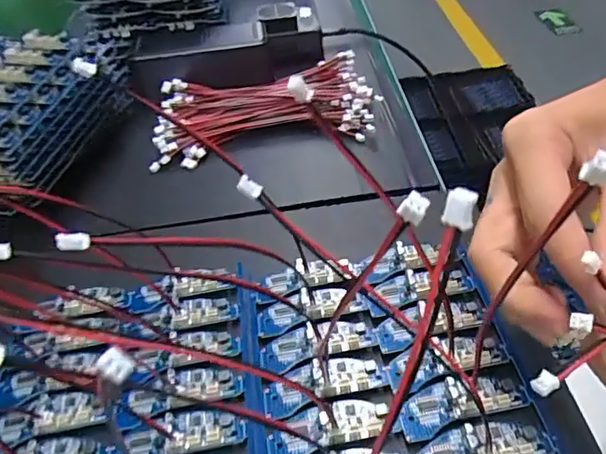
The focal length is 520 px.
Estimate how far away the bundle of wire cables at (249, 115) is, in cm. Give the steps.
Edge pixels: (152, 132), (380, 97)
Real size ≈ 20.9 cm
Size in pixels = √((380 - 152)² + (132 - 97)²) = 231 px
Distance from the camera = focal length · real size / size in pixels = 520 · 20.9 / 231 = 47.0 cm
